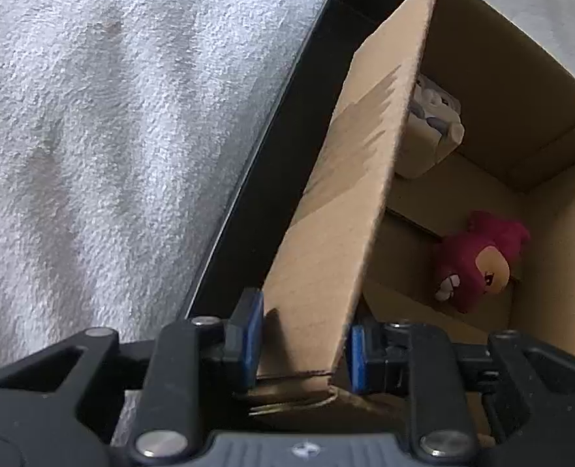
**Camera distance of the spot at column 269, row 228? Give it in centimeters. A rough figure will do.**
22 cm

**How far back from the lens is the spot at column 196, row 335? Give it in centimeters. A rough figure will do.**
10 cm

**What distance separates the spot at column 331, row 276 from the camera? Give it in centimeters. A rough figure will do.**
14 cm

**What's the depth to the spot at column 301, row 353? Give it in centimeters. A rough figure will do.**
13 cm

